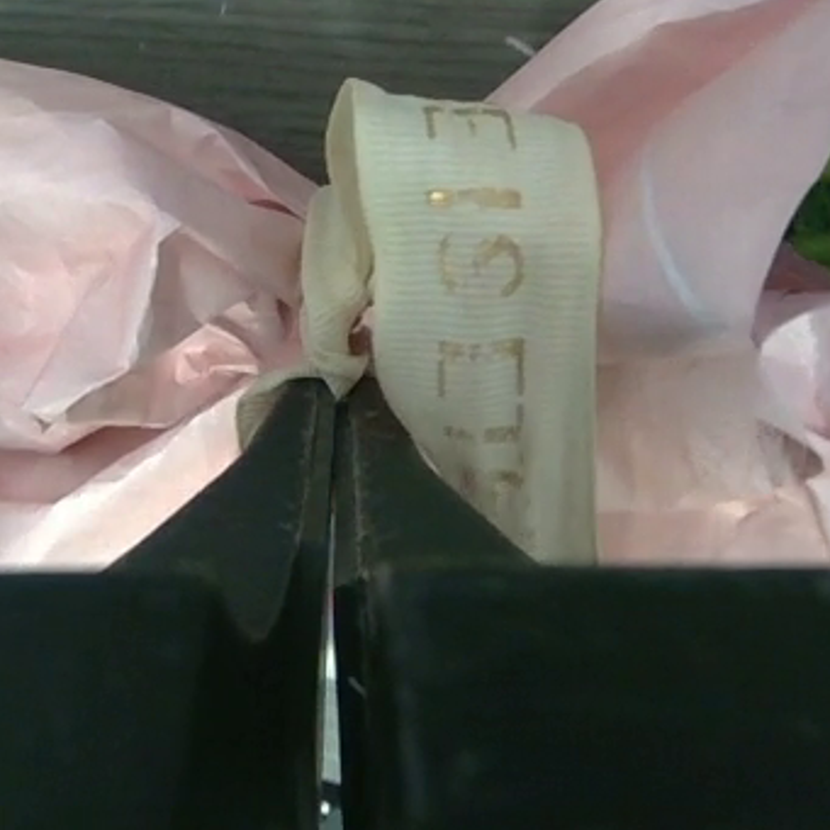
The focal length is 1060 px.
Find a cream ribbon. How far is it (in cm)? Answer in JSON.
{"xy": [453, 212], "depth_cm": 11.6}
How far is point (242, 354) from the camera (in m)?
0.148
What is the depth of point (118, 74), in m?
0.169
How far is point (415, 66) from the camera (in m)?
0.157
